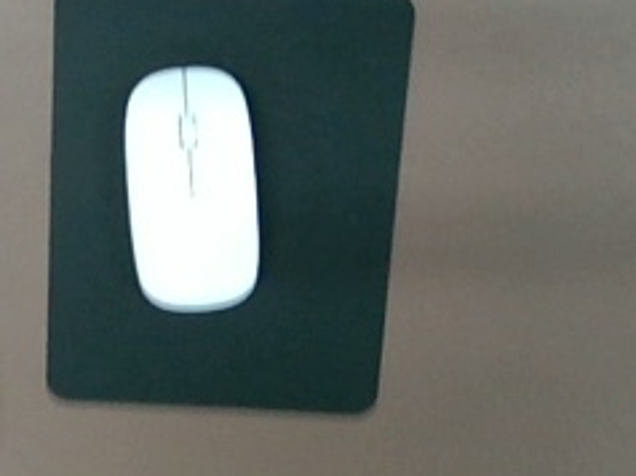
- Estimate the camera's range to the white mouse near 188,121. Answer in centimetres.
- The camera is 46 centimetres from the white mouse near 188,121.
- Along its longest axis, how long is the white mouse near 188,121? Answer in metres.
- close to 0.11 metres
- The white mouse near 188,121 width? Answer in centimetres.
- I'd put it at 6 centimetres.
